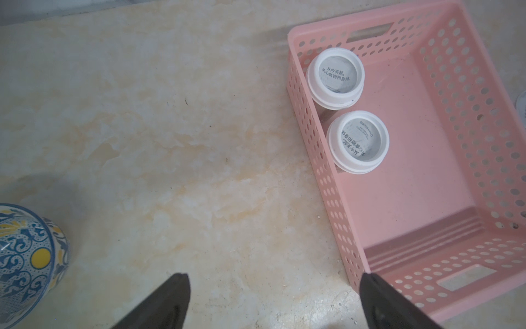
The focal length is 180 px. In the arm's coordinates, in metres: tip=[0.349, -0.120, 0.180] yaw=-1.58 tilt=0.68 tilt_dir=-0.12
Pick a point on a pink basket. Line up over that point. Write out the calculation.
Pink basket: pixel (421, 182)
Going straight down, the gripper lands at: (258, 237)
Error right in the picture ≈ 0.251 m
Error up in the picture ≈ 0.072 m
Picture right, in the arm's axes = (cos(yaw), sin(yaw)) = (cos(-1.58), sin(-1.58)) = (-0.009, -1.000)
Picture up, in the arm's axes = (-sin(yaw), cos(yaw)) = (1.000, -0.009)
Move = error right × picture right + error up × picture up = 0.251 × (-0.009, -1.000) + 0.072 × (1.000, -0.009) = (0.070, -0.252) m
New position = tip + move = (0.349, -0.120) + (0.070, -0.252) = (0.419, -0.372) m
Distance to move = √(0.070² + (-0.252)²) = 0.262 m
Already lined up (within 0.02 m)? 0.262 ≥ 0.02, so no
